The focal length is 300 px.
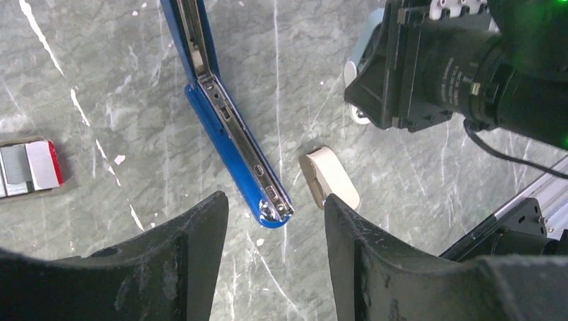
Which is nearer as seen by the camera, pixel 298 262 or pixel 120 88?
pixel 120 88

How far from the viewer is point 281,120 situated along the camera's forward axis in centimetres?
29.9

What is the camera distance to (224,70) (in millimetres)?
280

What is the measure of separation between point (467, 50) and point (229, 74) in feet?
0.626

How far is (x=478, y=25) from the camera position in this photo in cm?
22.0

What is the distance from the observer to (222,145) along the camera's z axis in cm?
26.7

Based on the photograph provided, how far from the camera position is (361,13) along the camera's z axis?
337 mm

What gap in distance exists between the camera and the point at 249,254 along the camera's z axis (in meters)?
0.286

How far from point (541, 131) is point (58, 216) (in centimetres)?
32.7

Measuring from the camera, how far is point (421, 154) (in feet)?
1.202

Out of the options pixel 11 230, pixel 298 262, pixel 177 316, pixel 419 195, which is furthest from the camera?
pixel 419 195

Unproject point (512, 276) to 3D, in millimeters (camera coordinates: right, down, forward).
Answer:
(24, 12, 32)

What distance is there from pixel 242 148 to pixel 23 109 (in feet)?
0.535

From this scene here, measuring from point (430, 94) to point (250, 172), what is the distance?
0.153m

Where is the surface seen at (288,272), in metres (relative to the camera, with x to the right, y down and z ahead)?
(0.004, 0.112, 0.300)

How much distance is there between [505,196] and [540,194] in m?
0.082

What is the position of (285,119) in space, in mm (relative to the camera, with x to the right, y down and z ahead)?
(1, -41, 301)

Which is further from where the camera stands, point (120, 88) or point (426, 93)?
point (120, 88)

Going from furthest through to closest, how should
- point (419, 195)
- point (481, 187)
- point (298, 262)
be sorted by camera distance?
1. point (481, 187)
2. point (419, 195)
3. point (298, 262)

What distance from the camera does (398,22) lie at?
206 millimetres

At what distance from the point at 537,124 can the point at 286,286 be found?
0.241 meters

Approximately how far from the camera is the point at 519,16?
130 mm

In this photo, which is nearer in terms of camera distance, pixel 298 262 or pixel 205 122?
pixel 205 122
